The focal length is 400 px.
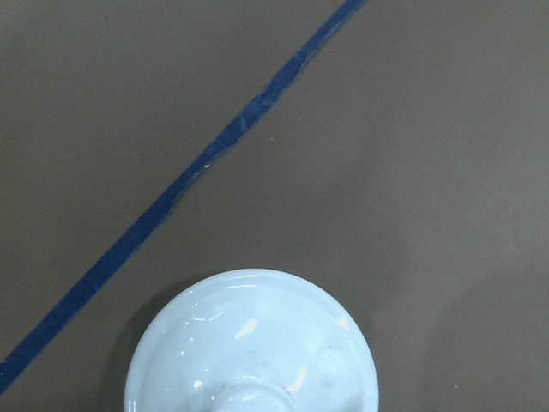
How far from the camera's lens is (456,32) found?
0.207 m

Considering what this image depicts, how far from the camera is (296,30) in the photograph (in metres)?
0.203

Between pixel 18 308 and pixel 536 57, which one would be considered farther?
pixel 536 57

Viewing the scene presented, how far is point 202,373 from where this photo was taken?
16.8cm

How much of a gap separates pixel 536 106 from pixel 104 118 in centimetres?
21.8

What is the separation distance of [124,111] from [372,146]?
0.404 ft

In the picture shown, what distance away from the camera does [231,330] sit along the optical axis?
17.1 centimetres

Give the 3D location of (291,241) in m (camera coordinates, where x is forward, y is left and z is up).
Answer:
(0.191, -0.008, -0.016)

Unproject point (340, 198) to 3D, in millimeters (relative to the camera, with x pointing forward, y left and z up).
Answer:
(195, -32, 4)

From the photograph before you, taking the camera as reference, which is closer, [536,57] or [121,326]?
[121,326]

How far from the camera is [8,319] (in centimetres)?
18.1

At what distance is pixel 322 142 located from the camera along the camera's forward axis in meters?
0.197

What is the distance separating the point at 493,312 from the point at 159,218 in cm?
16.7

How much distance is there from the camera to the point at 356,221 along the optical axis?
0.194 metres

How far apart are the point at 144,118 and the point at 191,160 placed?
0.102 feet

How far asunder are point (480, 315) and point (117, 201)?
0.183 m

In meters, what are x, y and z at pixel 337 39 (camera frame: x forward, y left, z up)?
(0.204, -0.032, 0.086)

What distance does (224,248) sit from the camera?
190 mm

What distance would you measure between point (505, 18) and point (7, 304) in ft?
0.937

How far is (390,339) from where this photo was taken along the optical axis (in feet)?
0.618
